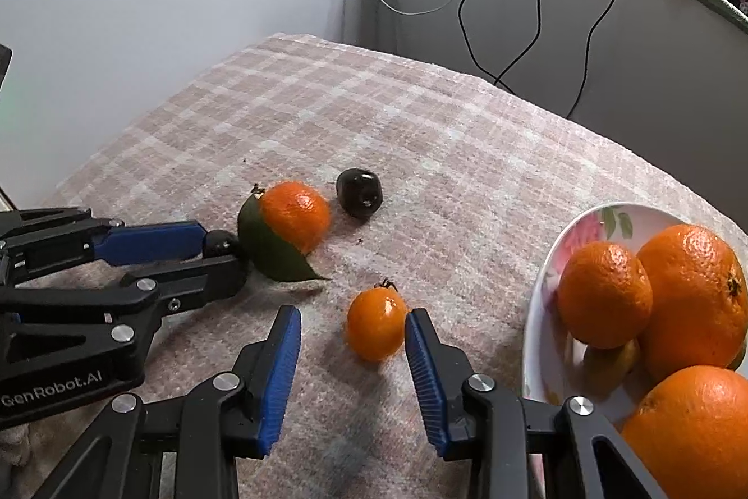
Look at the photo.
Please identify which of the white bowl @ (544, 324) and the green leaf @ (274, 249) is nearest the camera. the white bowl
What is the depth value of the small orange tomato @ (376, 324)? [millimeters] about 122 millimeters
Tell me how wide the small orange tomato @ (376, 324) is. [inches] about 1.1 inches
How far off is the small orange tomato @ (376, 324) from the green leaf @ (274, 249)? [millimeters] about 55 millimeters
